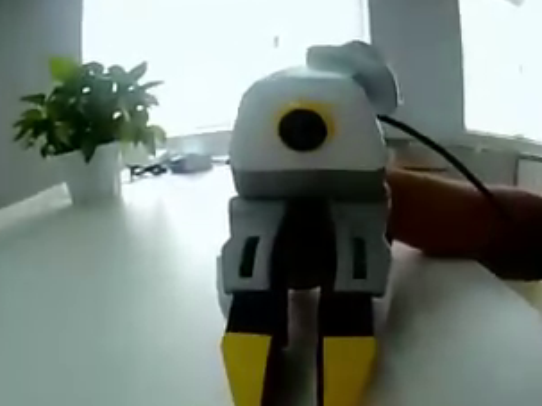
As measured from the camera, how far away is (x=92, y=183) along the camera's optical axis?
785 mm

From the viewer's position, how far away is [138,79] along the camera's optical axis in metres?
0.82

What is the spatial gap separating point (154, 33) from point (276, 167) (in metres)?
2.39

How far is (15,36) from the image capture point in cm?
197.5

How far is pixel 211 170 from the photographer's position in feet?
3.76

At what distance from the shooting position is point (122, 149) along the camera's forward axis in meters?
0.83

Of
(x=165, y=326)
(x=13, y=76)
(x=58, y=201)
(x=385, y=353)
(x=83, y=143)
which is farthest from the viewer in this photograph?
(x=13, y=76)

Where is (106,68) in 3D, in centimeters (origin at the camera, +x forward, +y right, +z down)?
(84.1, -39.7, -35.4)

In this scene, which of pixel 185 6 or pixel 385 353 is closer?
pixel 385 353

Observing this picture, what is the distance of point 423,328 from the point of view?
0.689 feet

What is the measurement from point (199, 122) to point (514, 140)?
2.05m

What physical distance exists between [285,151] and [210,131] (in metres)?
2.14

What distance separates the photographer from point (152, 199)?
75.4 centimetres

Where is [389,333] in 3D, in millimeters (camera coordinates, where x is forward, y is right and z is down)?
(208, 71, 75)

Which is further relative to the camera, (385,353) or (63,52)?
(63,52)

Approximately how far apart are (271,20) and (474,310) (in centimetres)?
229.3

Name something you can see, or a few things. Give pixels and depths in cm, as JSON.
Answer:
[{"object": "potted plant", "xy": [92, 127], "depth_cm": 72.0}]

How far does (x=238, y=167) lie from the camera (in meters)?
0.18
